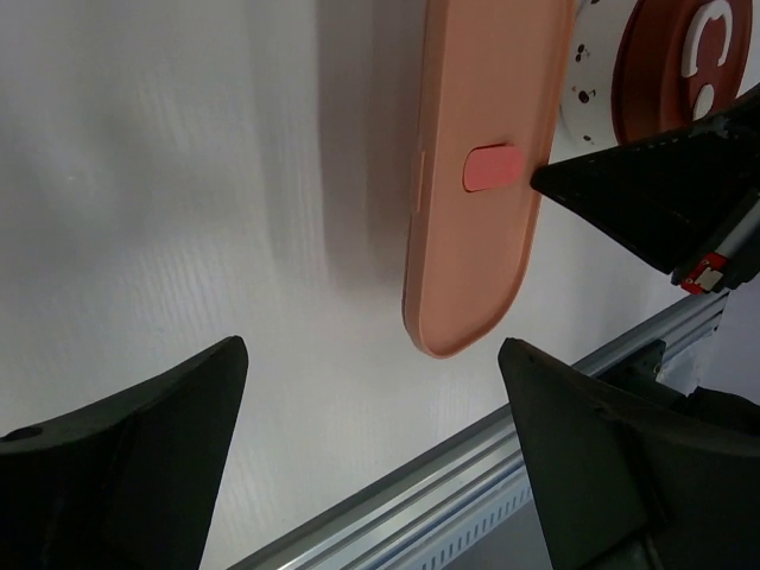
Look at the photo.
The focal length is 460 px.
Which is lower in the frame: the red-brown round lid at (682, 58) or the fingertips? The fingertips
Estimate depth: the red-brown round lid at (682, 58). 262 mm
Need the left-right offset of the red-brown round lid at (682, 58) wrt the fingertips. Right by 173 mm
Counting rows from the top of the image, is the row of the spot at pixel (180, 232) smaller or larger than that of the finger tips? Smaller
